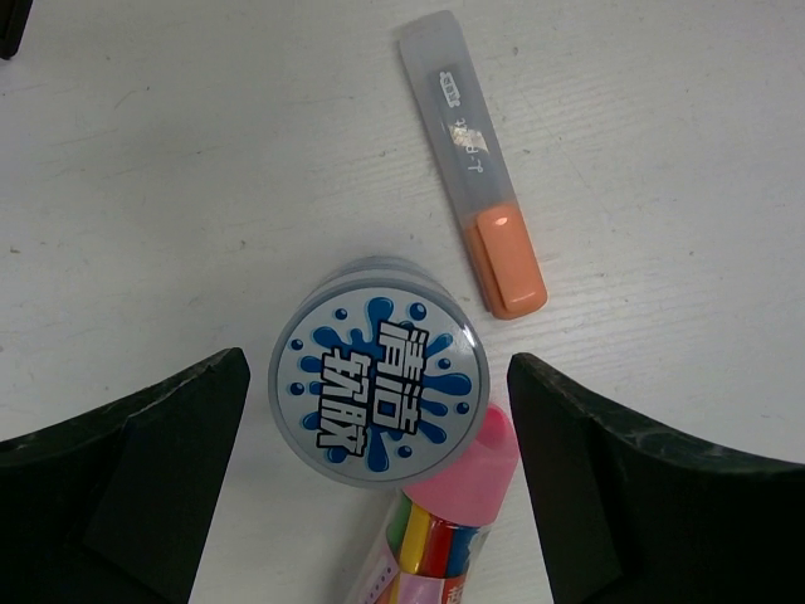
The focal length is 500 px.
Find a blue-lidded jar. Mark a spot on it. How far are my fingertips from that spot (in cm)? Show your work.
Where the fingertips would meet: at (375, 362), depth: about 14.9 cm
Blue-lidded jar: at (379, 371), depth: about 14.2 cm
Forward = object depth - fingertip depth = 14.2 - 14.9 = -0.7 cm
Right of the fingertips: about 0.1 cm
Down from the fingertips: about 0.2 cm
Straight-line distance = sqrt(forward^2 + right^2 + down^2) = sqrt((-0.7)^2 + 0.1^2 + 0.2^2) = 0.7 cm
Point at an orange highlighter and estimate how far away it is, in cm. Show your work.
Position in the image: (434, 50)
Opposite edges: (443, 176), (502, 156)
Span in pixels = sqrt((502 - 443)^2 + (176 - 156)^2) = 62 px
True span: about 2.3 cm
Distance from the camera = focal length * true span / span in pixels = 500 * 2.3 / 62 = 18.5 cm
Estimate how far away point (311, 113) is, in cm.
19.4
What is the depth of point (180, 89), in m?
0.19
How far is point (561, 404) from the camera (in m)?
0.10
